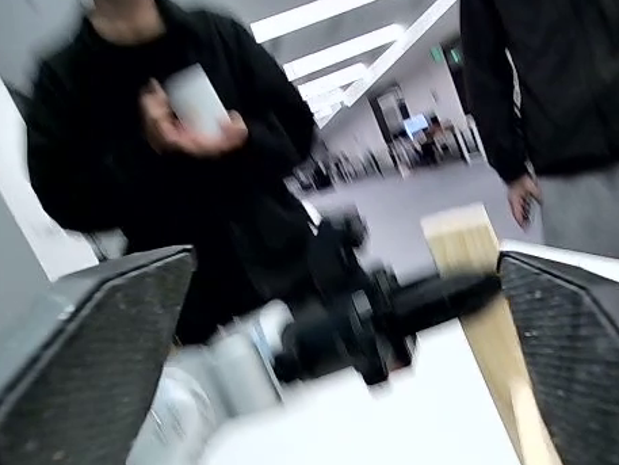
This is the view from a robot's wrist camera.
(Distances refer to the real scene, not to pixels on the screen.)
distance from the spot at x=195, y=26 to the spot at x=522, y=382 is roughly 87.8 centimetres
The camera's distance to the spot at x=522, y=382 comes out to 21.1 centimetres.
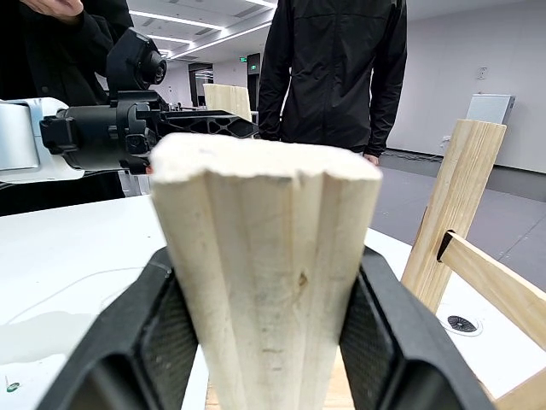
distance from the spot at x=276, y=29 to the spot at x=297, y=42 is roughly 9.5 centimetres
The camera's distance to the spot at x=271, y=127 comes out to 105.1 centimetres.
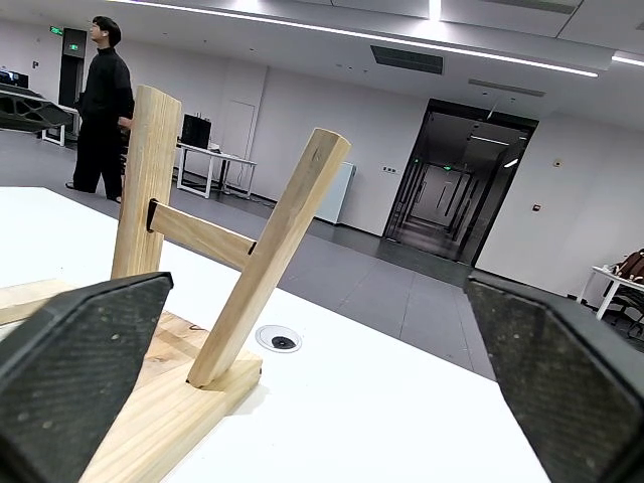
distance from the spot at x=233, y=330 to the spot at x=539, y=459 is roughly 20.2 centimetres
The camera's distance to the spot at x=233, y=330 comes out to 23.2 centimetres.
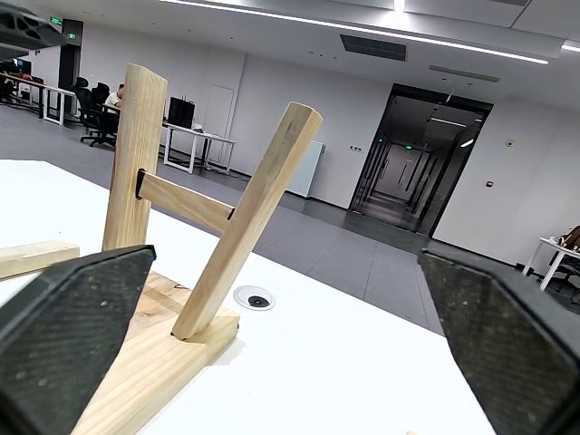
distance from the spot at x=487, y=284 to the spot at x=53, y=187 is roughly 69.7 centimetres
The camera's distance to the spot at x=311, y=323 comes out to 35.7 centimetres.
